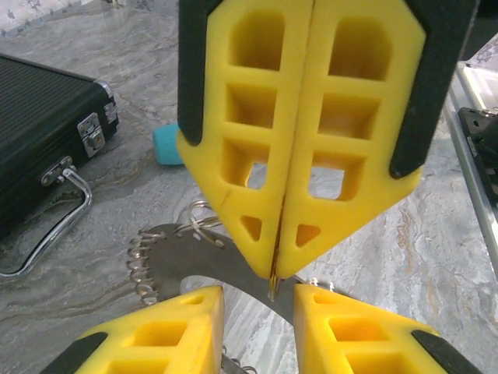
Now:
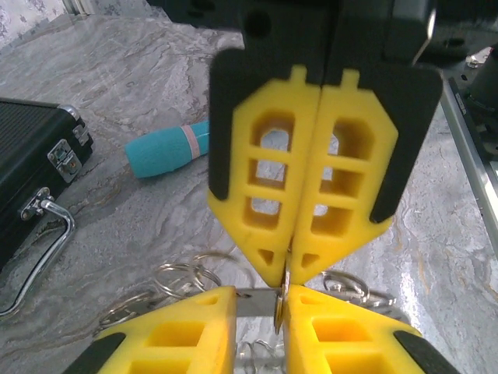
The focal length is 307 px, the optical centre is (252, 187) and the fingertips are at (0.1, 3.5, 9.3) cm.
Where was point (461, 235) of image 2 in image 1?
[469, 267]
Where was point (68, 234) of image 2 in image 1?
[85, 207]
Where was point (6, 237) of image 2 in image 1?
[20, 200]
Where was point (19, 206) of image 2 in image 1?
[41, 171]
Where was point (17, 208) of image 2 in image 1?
[38, 173]
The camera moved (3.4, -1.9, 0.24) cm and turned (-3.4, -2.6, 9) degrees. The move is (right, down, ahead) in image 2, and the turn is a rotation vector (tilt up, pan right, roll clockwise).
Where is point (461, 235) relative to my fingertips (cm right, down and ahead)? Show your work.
In image 1: (469, 267)
Lens distortion: small
Corrected for the turn = (469, 267) rotated by (3.4, 2.6, -9) degrees = (497, 214)
Disparity in x = 497 - 461 = 36 px
Pixels from centre = 497 - 252 = 245 px
Depth = (focal length · move right - pixels from centre · move ahead) / disparity = (307 · 3.4 - 245 · 0.24) / 36 = (1043.8 - 58.8) / 36 = 985 / 36 = 27.4 cm
Right of the camera ≈ 18.9 cm
Down from the camera ≈ 4.3 cm
Offset = (right, down, depth) - fingertips = (18.9, 4.3, 27.4) - (0.1, 3.5, 9.3) = (18.8, 0.8, 18.1) cm
If I closed now, would that point be between the fingertips? no
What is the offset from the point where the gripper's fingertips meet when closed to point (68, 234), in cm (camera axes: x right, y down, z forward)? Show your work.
In image 1: (85, 207)
Lens distortion: small
Corrected for the turn = (85, 207) rotated by (3.4, 2.6, -9) degrees = (107, 213)
Disparity in x = 107 - 68 = 39 px
Pixels from centre = 107 - 252 = -145 px
Depth = (focal length · move right - pixels from centre · move ahead) / disparity = (307 · 3.4 - (-145) · 0.24) / 39 = (1043.8 - (-34.8)) / 39 = 1078.6 / 39 = 27.7 cm
Right of the camera ≈ -16.8 cm
Down from the camera ≈ 4.2 cm
Offset = (right, down, depth) - fingertips = (-16.8, 4.2, 27.7) - (0.1, 3.5, 9.3) = (-16.9, 0.7, 18.4) cm
If I closed now, would that point be between the fingertips? no
